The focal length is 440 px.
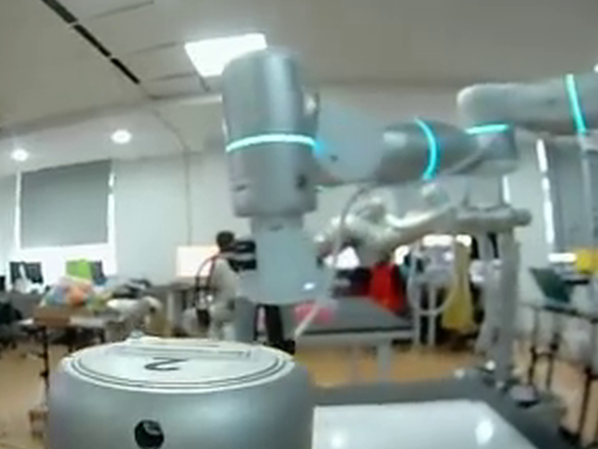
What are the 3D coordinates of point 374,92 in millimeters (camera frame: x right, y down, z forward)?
(772, -1263, 4098)

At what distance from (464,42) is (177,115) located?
281.2cm

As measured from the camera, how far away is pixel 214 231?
16.839 feet

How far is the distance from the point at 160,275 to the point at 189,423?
17.107 feet

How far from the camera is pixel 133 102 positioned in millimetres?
3998

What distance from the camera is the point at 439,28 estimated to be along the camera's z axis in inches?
119.07

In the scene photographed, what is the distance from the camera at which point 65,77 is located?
10.443 feet

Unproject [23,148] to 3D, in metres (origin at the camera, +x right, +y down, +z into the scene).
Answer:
(-3.085, -0.964, 4.298)

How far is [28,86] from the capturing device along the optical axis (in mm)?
3140

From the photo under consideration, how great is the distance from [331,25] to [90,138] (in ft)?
9.684

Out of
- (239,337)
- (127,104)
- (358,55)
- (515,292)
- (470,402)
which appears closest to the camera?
(239,337)

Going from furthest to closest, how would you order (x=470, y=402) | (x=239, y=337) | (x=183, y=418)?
(x=470, y=402) → (x=239, y=337) → (x=183, y=418)

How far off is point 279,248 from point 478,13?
10.152 feet

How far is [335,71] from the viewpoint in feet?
12.616

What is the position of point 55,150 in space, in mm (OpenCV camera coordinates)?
(-2829, -949, 4601)

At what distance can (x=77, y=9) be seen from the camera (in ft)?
7.478

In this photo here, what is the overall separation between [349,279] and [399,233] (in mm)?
3143

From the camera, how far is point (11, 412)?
7.710 feet

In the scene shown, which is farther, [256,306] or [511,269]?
[511,269]

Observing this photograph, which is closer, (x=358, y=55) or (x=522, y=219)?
(x=522, y=219)

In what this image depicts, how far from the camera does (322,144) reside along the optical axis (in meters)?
0.513

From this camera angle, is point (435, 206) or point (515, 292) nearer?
point (435, 206)

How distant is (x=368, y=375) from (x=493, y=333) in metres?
1.377
